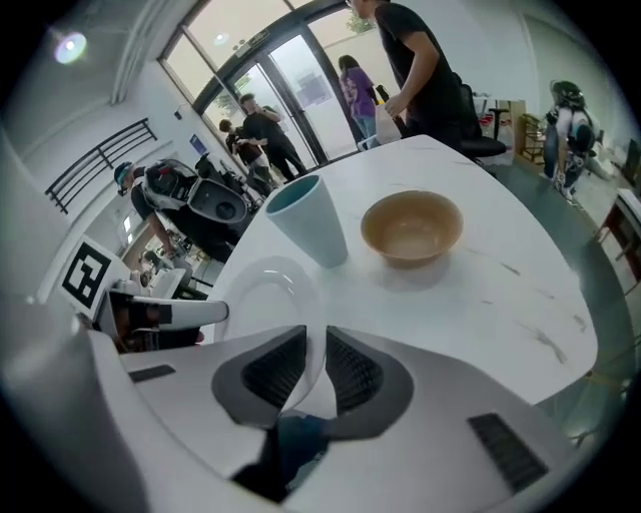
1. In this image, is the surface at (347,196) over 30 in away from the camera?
no
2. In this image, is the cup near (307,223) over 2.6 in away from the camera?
yes
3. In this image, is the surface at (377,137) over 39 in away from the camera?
yes
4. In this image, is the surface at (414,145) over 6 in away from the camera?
yes
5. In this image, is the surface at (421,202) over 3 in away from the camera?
yes
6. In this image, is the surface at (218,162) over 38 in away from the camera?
yes
